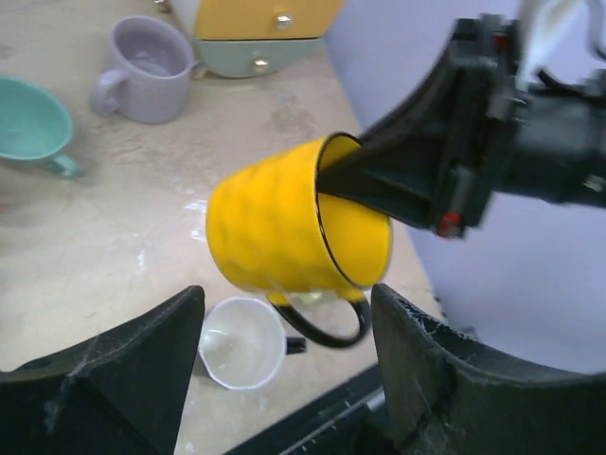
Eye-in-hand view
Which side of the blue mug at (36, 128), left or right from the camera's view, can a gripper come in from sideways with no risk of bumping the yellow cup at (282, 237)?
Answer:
left
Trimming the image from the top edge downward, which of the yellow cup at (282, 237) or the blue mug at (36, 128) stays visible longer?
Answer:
the yellow cup
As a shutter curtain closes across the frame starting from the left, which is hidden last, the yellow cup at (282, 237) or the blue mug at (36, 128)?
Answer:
the yellow cup
